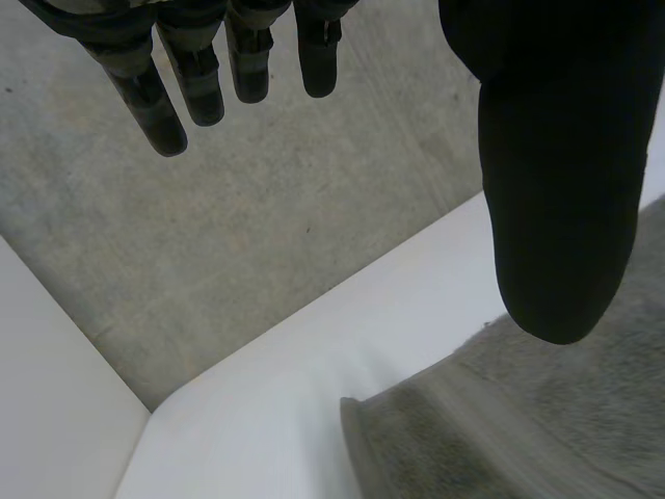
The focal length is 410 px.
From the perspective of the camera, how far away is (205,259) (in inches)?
24.06

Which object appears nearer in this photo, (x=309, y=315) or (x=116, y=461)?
(x=116, y=461)

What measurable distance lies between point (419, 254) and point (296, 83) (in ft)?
1.00

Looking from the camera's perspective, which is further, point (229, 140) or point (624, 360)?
point (229, 140)

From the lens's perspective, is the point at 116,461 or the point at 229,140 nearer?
the point at 116,461

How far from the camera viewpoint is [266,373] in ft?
1.65

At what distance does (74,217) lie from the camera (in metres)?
0.57

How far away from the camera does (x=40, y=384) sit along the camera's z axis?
0.46 meters

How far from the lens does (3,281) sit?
0.50m

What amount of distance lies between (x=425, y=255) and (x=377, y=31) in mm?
339

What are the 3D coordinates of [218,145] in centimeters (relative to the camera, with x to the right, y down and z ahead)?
(-16.5, -15.6, 58.7)

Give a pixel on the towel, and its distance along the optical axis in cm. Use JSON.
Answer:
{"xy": [500, 437], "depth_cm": 24.1}

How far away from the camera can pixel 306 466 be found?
0.32 meters

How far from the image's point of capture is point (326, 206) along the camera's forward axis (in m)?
0.63

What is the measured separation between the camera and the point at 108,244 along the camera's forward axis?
1.912 feet

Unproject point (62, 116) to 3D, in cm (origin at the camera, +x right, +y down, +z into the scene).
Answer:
(-36.5, -18.4, 54.5)

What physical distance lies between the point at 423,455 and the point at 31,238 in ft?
1.92

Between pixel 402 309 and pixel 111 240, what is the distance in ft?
1.39
